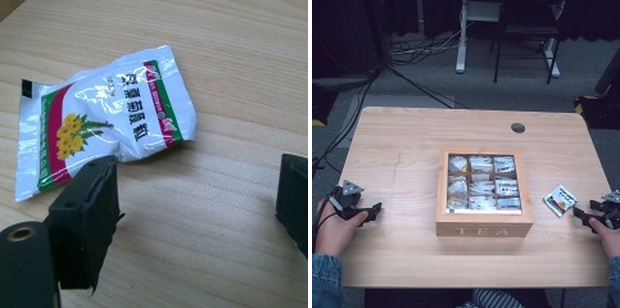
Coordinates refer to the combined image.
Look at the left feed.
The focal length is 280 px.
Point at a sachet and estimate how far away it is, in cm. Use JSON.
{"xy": [102, 125], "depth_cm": 12.0}
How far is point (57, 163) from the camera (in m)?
0.11
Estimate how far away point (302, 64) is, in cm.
14.8
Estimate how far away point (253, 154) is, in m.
0.12
